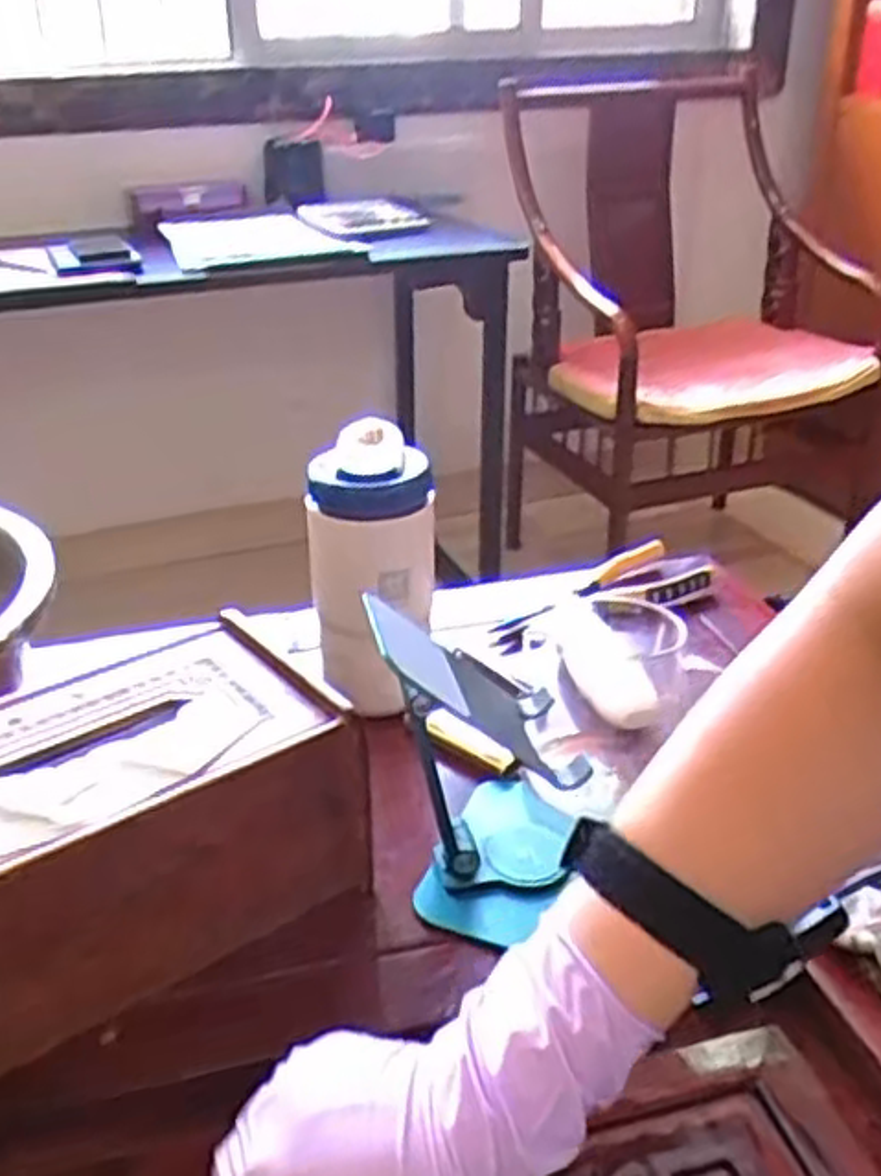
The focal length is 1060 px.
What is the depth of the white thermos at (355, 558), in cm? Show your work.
Edges: (368, 416), (368, 716)
Actual span across the view ≈ 19.0 cm
Apparent span = 716 - 416 = 300 px
Depth = focal length * actual span / apparent span = 1060 * 19.0 / 300 = 67.1 cm
